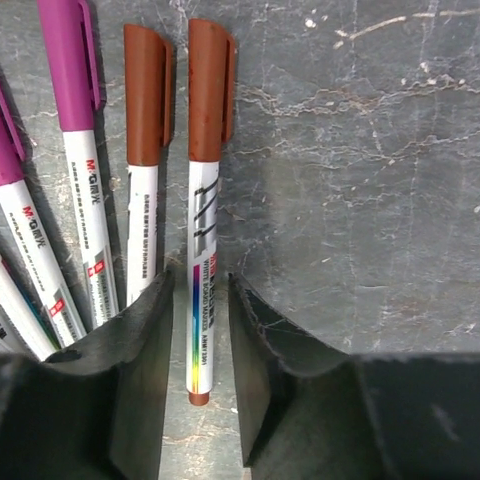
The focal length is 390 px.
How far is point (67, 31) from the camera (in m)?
0.115
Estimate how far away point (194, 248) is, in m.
0.137
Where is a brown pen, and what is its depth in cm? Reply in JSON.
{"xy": [148, 52], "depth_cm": 11.6}
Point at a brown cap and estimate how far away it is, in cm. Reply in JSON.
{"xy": [212, 45], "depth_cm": 11.6}
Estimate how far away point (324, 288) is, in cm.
15.2
